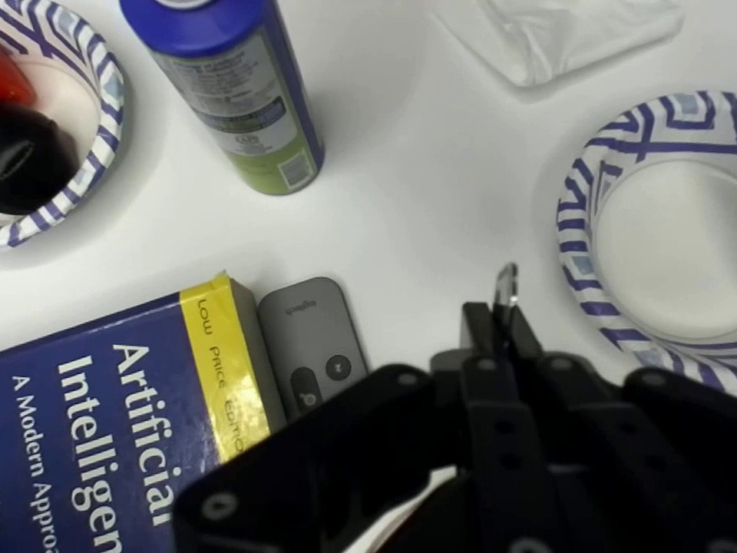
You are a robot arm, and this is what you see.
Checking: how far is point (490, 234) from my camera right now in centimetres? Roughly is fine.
About 31 cm
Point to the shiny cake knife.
No shiny cake knife in view, so I can't say.
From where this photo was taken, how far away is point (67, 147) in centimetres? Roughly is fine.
About 31 cm
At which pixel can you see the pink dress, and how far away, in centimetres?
There isn't a pink dress in this view.
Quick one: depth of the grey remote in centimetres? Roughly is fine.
About 30 cm
